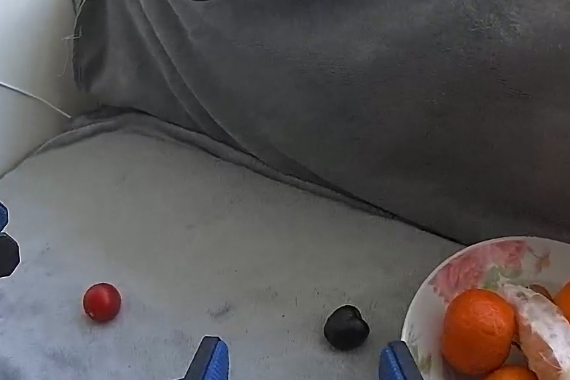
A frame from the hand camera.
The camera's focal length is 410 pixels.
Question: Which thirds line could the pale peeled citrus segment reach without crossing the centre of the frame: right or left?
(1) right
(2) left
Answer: (1)

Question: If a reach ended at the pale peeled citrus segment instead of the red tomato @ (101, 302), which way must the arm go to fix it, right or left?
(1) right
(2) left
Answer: (2)

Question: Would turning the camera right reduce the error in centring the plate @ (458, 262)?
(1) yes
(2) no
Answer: (1)

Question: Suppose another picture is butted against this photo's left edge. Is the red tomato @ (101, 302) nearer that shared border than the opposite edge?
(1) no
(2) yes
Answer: (2)

